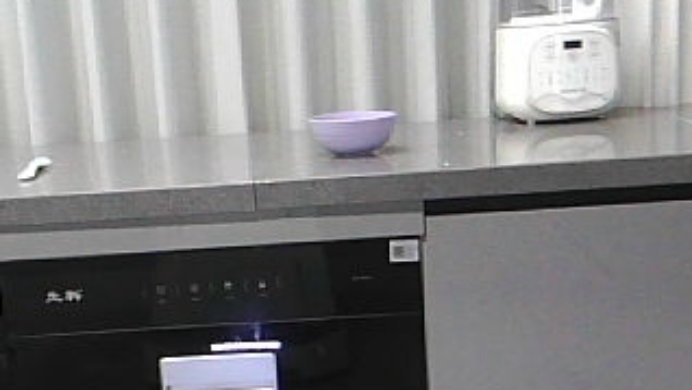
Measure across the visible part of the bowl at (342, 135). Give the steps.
True size ≈ 11.8 cm
Edges: (312, 135), (392, 135)
Apparent size = 392 - 312 = 80 px
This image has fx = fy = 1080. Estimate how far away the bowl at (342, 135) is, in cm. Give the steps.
Distance = focal length · true size / apparent size = 1080 · 11.8 / 80 = 159.3 cm
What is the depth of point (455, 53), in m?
2.028
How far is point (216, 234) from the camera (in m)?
1.453
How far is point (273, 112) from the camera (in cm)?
206.5
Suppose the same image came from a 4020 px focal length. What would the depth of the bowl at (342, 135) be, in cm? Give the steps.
Distance = focal length · true size / apparent size = 4020 · 11.8 / 80 = 593.0 cm
